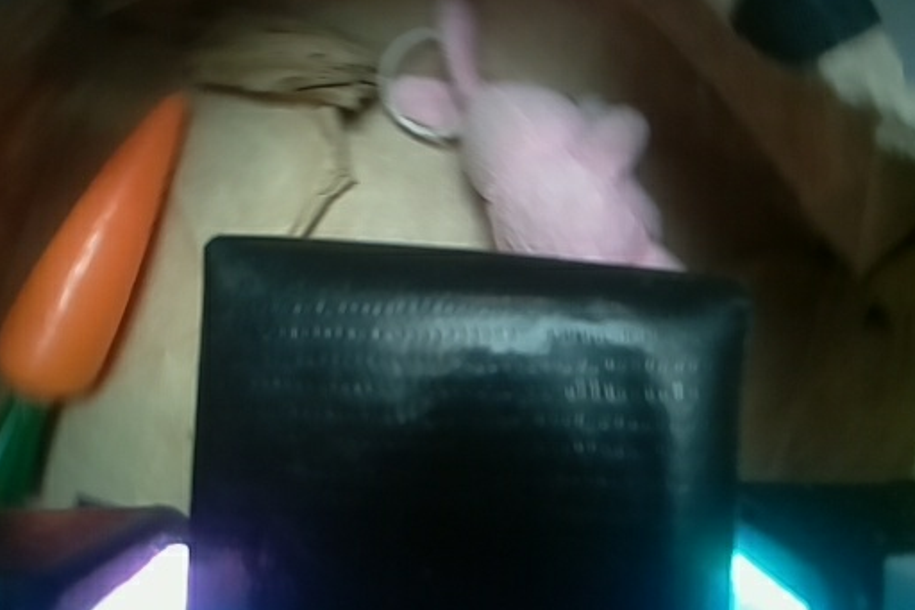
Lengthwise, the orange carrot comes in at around 9.4cm.
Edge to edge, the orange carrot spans 2.4cm.
